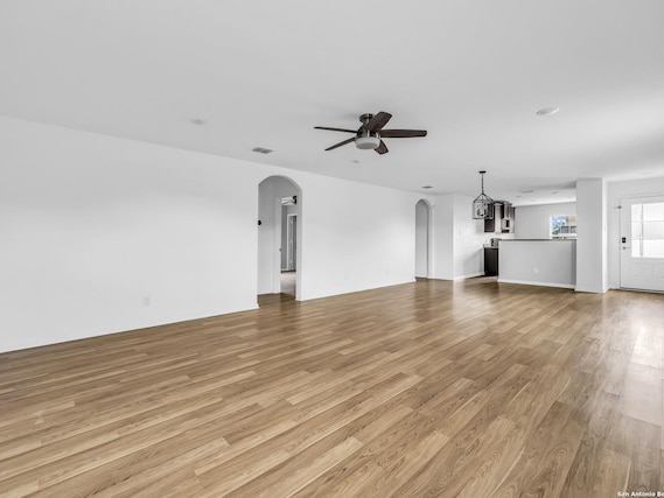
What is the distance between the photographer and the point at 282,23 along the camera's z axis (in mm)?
1971

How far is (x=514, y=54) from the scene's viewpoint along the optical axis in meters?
2.18

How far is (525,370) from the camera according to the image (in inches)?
109

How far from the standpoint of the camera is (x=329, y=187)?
6.65 m

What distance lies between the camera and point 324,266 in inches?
260

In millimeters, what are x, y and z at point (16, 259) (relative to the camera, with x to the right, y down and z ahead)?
(-3451, 117, 3614)

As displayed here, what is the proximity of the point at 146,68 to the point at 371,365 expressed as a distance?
3146mm

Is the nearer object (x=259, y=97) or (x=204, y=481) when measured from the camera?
(x=204, y=481)

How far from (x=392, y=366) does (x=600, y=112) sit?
3.34m

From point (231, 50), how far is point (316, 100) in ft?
3.09

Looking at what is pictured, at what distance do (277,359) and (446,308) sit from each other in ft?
10.9

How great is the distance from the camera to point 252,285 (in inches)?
217

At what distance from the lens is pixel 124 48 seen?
227 centimetres

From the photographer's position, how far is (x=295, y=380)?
269cm

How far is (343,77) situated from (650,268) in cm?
811

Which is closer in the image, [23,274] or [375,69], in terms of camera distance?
[375,69]

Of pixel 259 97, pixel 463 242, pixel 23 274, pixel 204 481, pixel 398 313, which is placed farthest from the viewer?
pixel 463 242

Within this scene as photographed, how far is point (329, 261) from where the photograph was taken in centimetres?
669

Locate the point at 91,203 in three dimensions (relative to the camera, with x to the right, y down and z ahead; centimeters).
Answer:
(-297, -56, 404)

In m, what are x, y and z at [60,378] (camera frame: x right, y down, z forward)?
(-2.37, 1.13, 2.86)

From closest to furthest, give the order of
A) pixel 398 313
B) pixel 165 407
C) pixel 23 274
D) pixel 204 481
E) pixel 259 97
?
1. pixel 204 481
2. pixel 165 407
3. pixel 259 97
4. pixel 23 274
5. pixel 398 313

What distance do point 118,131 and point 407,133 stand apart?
137 inches
